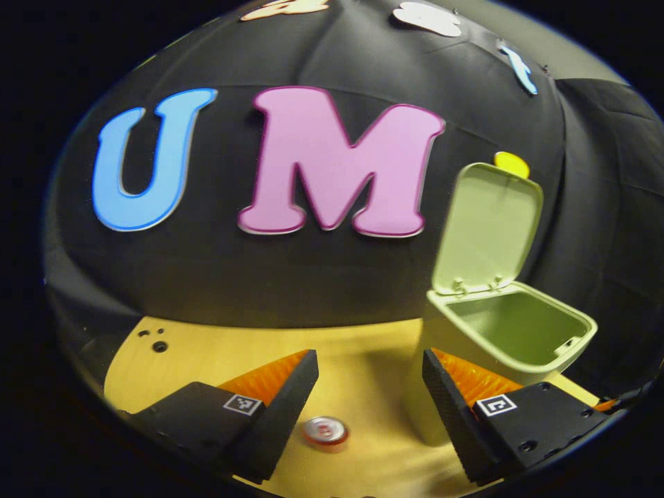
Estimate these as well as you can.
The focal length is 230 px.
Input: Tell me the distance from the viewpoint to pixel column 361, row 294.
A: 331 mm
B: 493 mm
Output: B
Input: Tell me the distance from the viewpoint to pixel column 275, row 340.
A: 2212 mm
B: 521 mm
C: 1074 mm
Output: B
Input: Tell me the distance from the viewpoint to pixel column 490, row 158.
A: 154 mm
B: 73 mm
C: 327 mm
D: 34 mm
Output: C
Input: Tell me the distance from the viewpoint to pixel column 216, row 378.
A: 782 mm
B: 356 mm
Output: B
